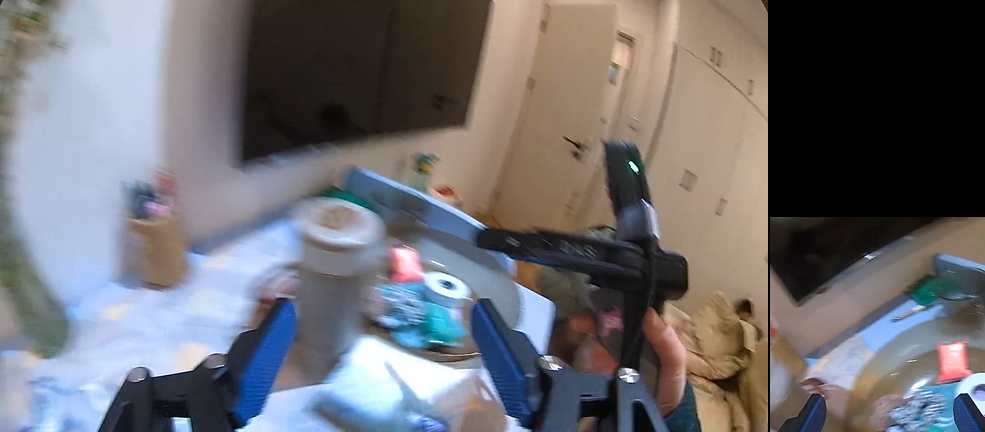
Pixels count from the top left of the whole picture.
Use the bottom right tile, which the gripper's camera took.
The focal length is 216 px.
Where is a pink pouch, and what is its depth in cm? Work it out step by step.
Pixel: (951, 361)
Edges: (948, 342), (954, 381)
Size in pixels = sqrt((954 - 948)^2 + (381 - 342)^2) = 39 px
Actual size ≈ 5.9 cm
Depth = focal length * actual size / size in pixels = 216 * 5.9 / 39 = 32.7 cm
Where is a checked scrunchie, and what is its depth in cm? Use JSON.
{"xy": [917, 410], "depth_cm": 26.7}
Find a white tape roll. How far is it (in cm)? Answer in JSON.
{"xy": [983, 393], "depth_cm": 25.7}
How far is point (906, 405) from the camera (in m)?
0.28
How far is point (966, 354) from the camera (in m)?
0.34
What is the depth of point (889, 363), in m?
0.34
